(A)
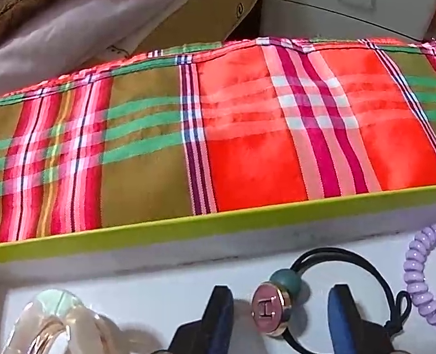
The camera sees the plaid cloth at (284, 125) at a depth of 167 mm.
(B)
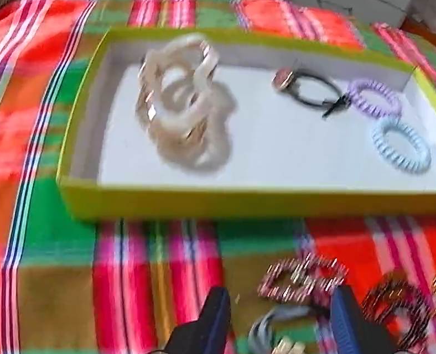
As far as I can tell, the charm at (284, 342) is 139 mm from the camera.
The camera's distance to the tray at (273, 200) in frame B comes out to 171 mm.
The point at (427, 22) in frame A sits 594 mm from the camera.
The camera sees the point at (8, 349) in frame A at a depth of 87 mm.
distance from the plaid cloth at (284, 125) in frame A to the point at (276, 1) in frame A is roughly 684 mm
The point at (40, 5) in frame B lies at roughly 300 mm from the camera.
